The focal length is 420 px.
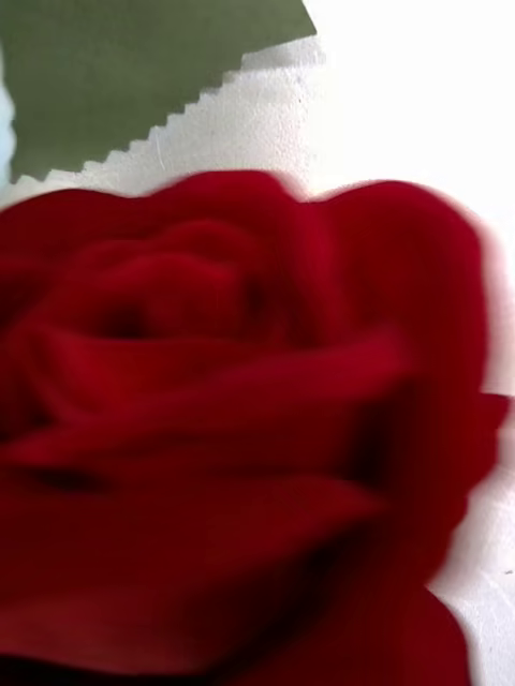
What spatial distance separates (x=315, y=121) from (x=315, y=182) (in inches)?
0.41

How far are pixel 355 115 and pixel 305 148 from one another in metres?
0.010

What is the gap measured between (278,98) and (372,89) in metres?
0.016

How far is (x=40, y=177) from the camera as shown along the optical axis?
81mm

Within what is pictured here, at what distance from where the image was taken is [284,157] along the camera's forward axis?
0.076 m

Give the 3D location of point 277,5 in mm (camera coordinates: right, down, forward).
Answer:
(4, -55, 67)

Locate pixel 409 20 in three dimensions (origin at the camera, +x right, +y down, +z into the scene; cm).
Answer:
(2.6, -5.3, 6.8)

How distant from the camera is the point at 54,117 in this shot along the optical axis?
3.03 inches

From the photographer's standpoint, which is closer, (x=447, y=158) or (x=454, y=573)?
(x=447, y=158)

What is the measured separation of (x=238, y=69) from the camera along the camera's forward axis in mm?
72

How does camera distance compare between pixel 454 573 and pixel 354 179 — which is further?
pixel 454 573

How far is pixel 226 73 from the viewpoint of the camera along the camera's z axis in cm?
7.2

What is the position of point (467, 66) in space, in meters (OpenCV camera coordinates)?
(0.036, -0.046, 0.069)

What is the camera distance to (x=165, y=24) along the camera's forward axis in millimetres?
69

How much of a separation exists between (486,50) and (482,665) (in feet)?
0.437

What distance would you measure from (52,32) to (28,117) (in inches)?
0.58

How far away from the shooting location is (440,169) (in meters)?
0.074

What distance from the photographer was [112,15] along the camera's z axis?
71mm

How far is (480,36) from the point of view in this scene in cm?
6.7

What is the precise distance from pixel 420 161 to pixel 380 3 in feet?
0.083

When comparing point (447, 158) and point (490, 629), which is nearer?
point (447, 158)
